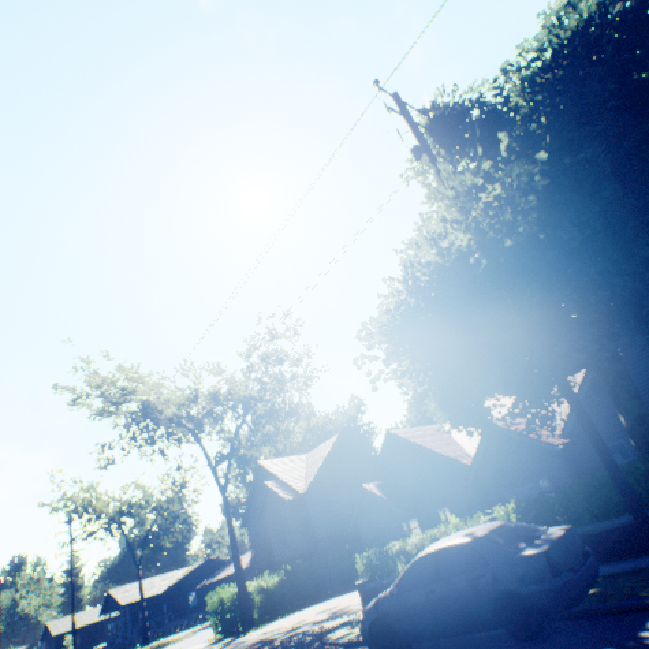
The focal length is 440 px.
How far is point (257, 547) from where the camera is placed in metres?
39.3

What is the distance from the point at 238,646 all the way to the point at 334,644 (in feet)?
27.3

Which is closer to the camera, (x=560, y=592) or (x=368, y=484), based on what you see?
(x=560, y=592)

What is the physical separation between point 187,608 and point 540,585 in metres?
59.6

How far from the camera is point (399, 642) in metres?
8.40

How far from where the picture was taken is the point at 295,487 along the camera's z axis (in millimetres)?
34988

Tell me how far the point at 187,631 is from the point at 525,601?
4641 centimetres

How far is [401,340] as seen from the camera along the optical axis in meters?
12.6

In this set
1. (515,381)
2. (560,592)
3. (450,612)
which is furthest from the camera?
(515,381)

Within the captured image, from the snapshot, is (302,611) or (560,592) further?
(302,611)

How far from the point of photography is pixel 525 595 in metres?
6.84

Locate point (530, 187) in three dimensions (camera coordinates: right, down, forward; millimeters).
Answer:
(4184, -2755, 8769)

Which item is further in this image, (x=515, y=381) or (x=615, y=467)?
(x=515, y=381)

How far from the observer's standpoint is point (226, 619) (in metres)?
23.7

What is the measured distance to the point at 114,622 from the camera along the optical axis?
7181 centimetres

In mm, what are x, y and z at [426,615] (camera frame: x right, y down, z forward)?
(1900, 5387, 8002)

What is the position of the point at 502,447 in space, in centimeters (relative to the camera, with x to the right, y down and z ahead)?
(865, 600, 2101)

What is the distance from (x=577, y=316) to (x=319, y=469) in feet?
94.4

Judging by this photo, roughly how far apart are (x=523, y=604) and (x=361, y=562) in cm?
1041

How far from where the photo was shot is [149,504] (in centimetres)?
5113

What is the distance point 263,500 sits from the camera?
1424 inches

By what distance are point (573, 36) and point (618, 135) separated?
2.48m

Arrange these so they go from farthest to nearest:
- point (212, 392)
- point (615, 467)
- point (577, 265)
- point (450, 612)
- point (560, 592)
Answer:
point (212, 392), point (577, 265), point (450, 612), point (615, 467), point (560, 592)
